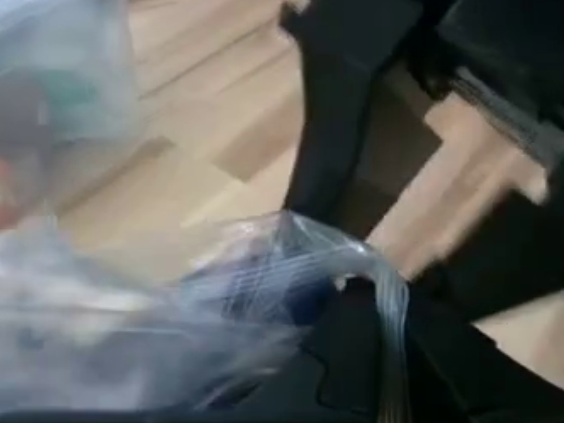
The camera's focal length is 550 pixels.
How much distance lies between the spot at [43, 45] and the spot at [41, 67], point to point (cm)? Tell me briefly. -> They're about 1.6 cm apart.
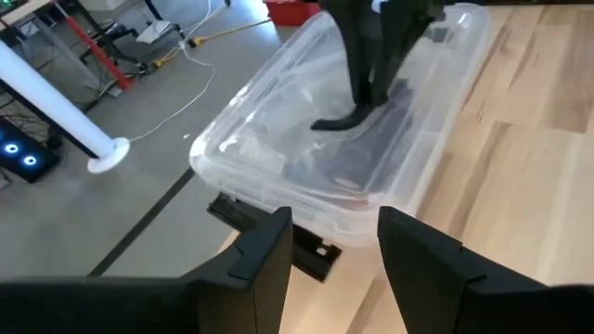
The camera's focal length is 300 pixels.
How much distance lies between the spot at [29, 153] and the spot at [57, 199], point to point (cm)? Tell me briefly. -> They're about 48.8 cm apart.
